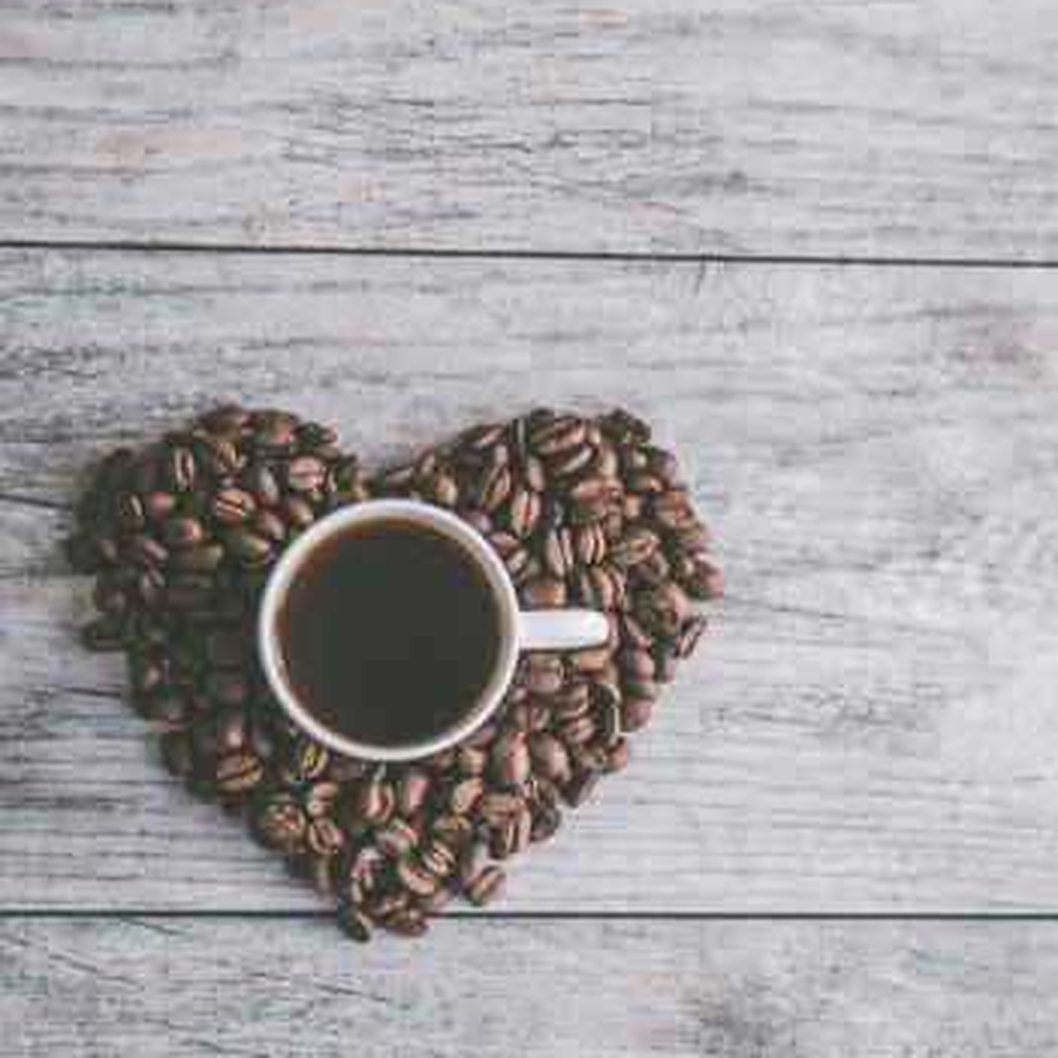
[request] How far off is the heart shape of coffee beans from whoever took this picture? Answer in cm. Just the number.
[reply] 68
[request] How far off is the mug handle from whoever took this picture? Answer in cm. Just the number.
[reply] 65
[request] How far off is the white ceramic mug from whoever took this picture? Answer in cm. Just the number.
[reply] 65
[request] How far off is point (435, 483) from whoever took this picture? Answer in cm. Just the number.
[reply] 69
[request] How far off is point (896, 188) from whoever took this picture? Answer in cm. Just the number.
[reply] 72
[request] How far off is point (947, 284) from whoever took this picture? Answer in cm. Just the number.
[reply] 72
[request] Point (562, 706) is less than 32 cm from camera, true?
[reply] No
